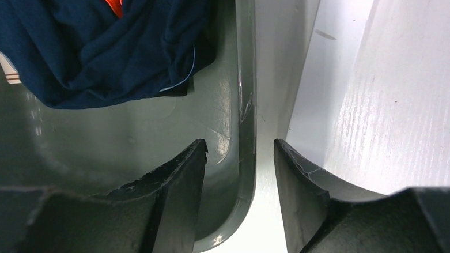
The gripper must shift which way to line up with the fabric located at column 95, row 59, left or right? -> Left.
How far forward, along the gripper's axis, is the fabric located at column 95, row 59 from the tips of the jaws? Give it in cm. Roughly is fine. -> Around 5 centimetres.
